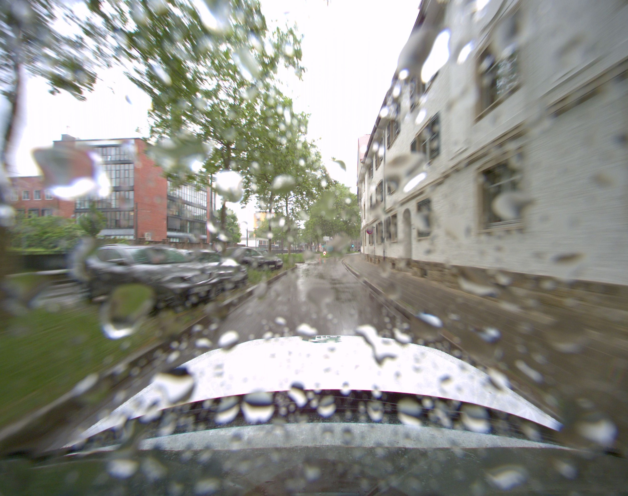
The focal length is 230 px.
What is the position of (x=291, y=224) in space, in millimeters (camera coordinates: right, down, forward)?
(-3570, -2913, 31428)

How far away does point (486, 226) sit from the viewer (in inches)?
243

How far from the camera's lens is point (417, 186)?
10475mm

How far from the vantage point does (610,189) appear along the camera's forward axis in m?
3.42

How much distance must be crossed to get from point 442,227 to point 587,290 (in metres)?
4.97

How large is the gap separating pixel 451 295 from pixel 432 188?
15.1 feet

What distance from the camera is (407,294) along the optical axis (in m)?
6.44

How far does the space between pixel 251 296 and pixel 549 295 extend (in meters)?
6.75

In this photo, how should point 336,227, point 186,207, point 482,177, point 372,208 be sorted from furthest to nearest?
point 336,227
point 186,207
point 372,208
point 482,177

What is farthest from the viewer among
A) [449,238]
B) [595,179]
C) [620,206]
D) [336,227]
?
[336,227]

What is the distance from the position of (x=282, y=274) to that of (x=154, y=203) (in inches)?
1400

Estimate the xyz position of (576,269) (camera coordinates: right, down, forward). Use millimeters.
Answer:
(4238, 373, 3857)

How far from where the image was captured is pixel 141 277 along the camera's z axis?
5.02 meters

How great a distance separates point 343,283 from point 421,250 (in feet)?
12.4

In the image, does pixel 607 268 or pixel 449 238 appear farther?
pixel 449 238

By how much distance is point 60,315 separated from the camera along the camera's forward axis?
3811 millimetres

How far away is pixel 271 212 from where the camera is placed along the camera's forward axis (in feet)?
68.1

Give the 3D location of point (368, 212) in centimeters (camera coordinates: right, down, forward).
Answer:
(510, -341, 2380)

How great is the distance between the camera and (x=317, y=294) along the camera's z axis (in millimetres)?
7208

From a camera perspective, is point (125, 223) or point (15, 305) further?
point (125, 223)

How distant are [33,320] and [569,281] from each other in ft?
28.1

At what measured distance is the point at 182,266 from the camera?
5.23 metres

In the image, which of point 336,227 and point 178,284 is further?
point 336,227
